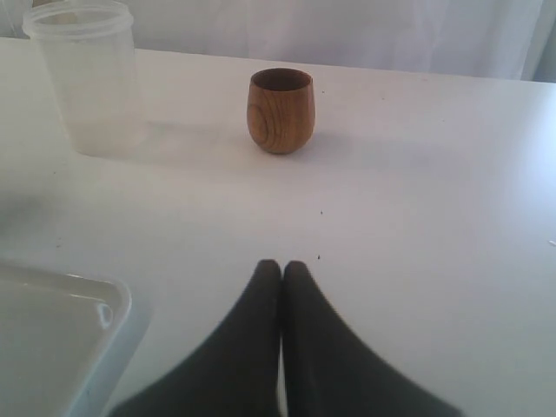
Question: how wide is the wooden cup at pixel (279, 110), more than 20 cm?
Answer: no

Question: I'd like the distance from the camera to the wooden cup at pixel (279, 110).
Answer: The estimated depth of the wooden cup at pixel (279, 110) from the camera is 47.3 cm.

